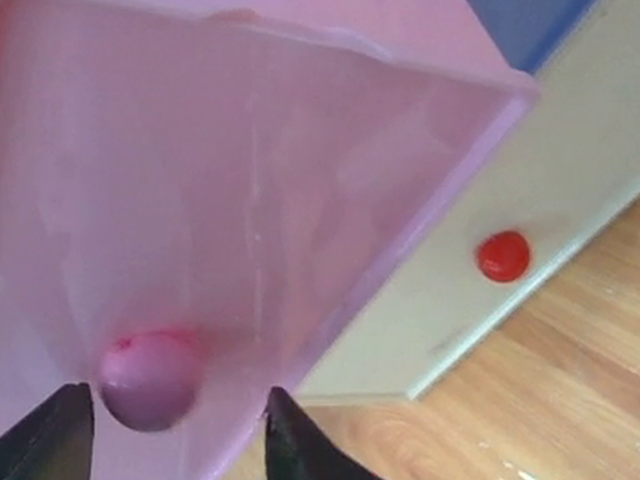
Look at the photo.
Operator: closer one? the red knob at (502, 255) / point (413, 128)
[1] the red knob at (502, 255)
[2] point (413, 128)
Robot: 2
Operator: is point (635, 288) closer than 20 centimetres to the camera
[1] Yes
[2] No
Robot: 2
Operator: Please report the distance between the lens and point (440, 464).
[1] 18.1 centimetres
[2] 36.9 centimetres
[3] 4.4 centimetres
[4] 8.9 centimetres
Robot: 2
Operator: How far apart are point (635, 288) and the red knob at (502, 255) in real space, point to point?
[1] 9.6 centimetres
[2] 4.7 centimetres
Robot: 2
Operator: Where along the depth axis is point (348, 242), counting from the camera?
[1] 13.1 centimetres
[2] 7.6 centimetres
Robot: 1
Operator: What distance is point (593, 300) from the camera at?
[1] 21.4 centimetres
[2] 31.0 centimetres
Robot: 2
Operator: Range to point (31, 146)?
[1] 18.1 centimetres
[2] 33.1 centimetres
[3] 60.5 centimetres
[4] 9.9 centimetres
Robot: 4
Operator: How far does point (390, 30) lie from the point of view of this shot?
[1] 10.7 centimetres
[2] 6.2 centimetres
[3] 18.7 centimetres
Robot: 1
